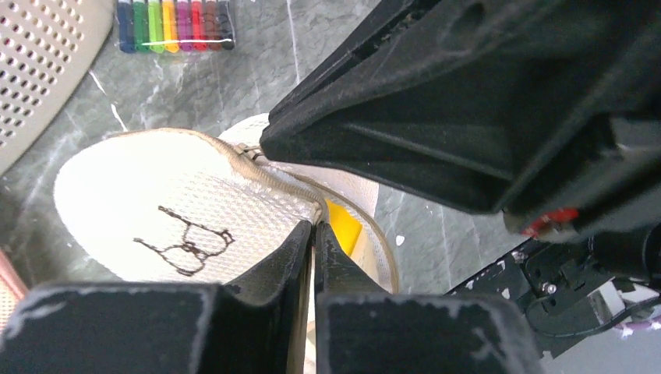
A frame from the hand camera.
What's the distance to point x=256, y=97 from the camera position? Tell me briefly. The z-distance from the camera to point x=256, y=97 is 12.6 in.
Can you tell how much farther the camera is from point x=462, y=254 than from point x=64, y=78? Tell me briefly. From the viewpoint, point x=462, y=254 is farther than point x=64, y=78 by approximately 2.9 in.
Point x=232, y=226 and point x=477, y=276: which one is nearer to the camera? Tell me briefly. Weighing point x=232, y=226 against point x=477, y=276 for camera distance, the nearer is point x=232, y=226.
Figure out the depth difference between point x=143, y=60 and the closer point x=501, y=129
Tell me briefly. Seen from the camera, point x=143, y=60 lies further off than point x=501, y=129 by about 8.5 in.
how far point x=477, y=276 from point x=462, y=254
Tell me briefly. Measured in 3D, the distance from point x=477, y=276 to point x=462, y=254 is 1.1 in.
